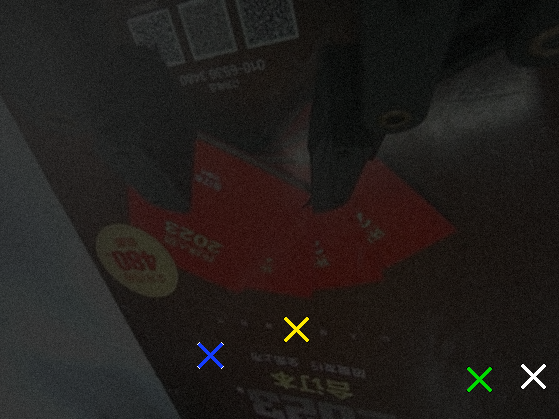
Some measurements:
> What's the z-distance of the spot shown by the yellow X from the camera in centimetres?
16.7 centimetres.
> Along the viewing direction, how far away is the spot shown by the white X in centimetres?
Maybe 13.6 centimetres.
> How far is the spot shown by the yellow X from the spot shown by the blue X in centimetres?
Just about 6.1 centimetres.
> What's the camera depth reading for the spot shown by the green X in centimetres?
The spot shown by the green X sits about 14.5 centimetres away.
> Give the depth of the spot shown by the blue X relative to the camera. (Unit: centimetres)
It's about 20.1 centimetres away.
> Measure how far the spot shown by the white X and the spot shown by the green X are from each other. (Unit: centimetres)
Looks like 1.8 centimetres.
